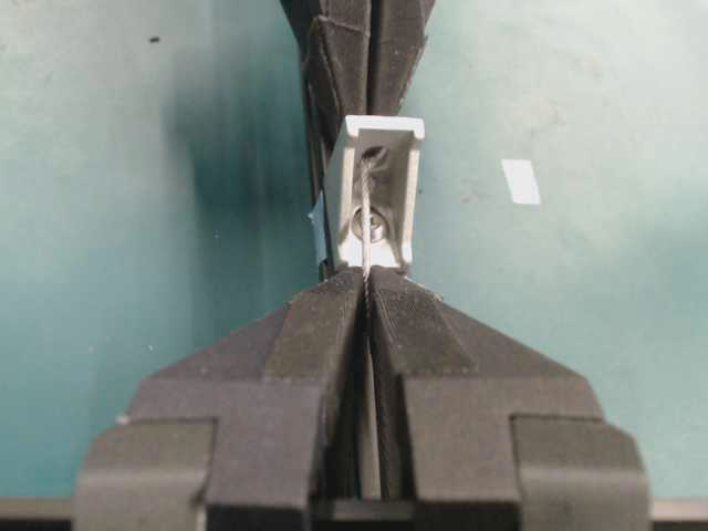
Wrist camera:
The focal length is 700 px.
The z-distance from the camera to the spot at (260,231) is 0.21 meters.
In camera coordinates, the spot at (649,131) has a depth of 0.27 meters.
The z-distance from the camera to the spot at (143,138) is 0.22 meters.
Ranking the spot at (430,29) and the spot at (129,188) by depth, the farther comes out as the spot at (430,29).
